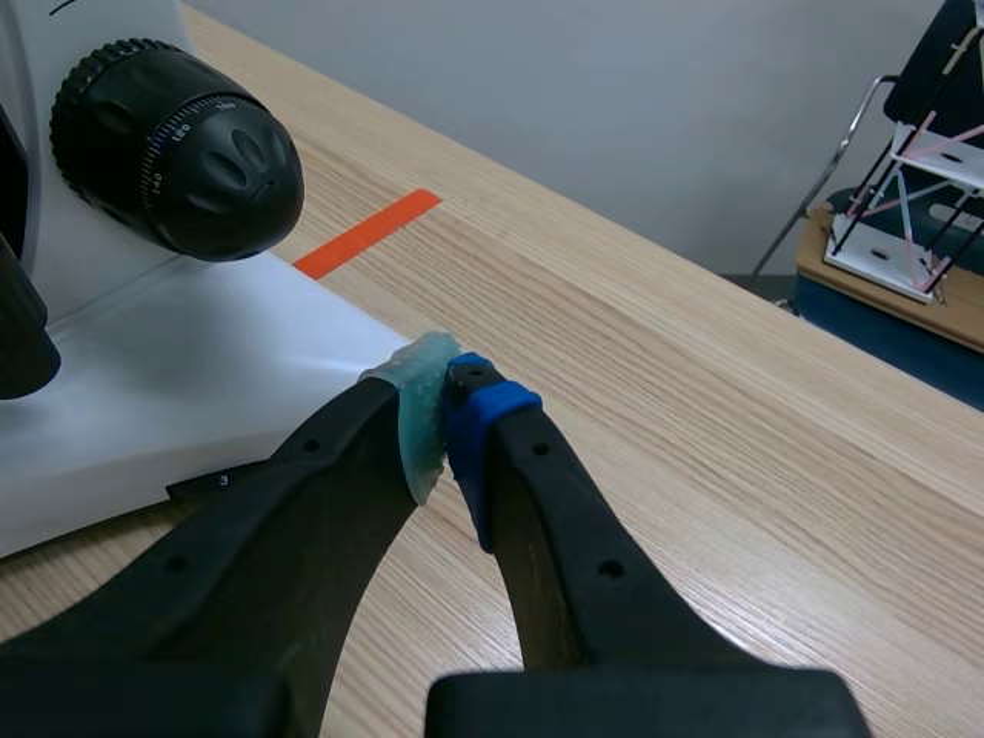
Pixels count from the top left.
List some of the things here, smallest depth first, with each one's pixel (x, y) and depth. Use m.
1. white microscope: [151, 340], 0.213 m
2. orange tape strip: [352, 242], 0.362 m
3. blue chair: [960, 108], 0.782 m

